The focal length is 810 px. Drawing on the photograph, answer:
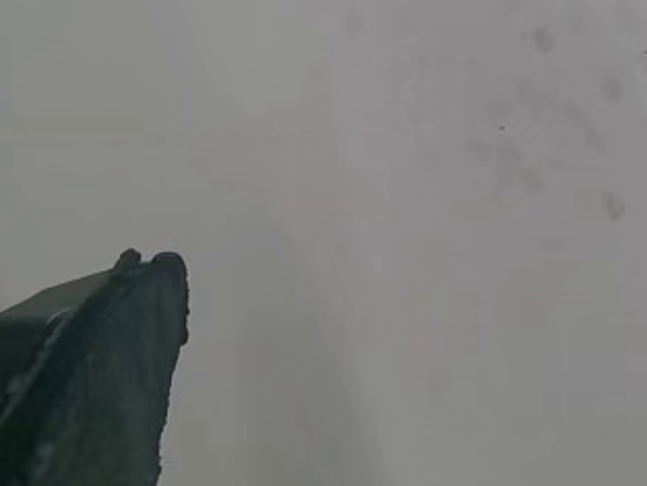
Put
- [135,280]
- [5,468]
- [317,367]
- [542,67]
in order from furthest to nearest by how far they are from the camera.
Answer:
[542,67]
[317,367]
[135,280]
[5,468]

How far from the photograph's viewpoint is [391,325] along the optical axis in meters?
0.172

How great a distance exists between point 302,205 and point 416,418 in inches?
1.97

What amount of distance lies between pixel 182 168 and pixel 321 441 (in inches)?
2.36

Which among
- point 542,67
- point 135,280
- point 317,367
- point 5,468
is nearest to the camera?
point 5,468

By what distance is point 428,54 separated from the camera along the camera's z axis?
201mm

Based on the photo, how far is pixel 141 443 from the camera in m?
0.086

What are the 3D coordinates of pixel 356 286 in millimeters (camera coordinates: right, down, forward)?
(7, 9, 172)

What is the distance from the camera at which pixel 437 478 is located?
0.164 m

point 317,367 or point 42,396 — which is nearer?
point 42,396

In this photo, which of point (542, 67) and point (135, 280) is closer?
point (135, 280)

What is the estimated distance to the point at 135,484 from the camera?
0.274ft

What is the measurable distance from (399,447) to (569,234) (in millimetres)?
74

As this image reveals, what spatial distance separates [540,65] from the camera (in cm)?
21.5

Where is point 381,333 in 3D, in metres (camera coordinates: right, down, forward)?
(0.012, 0.019, 0.171)

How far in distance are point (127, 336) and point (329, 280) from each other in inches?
3.49

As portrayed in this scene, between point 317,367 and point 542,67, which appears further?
point 542,67

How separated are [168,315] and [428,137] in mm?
109

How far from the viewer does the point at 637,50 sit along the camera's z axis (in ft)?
0.764

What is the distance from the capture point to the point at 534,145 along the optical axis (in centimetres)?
20.6

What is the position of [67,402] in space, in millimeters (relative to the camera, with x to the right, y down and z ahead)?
(-21, 13, 69)

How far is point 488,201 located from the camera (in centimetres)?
19.4

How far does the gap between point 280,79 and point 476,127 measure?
5.2 cm
